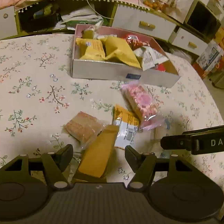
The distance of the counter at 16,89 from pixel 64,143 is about 5.6 in.
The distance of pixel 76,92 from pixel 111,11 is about 26.2 in.
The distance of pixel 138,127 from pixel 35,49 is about 12.4 in.
